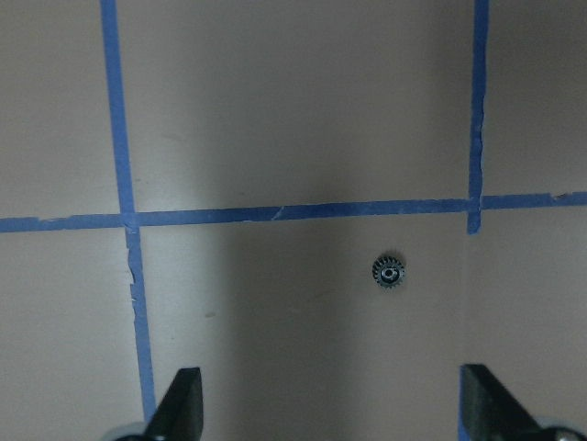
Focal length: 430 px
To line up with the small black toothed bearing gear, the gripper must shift right.
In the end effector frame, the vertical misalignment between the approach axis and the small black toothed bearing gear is 0.7 cm up.
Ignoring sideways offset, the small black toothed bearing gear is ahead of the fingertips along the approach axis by 14.8 cm.
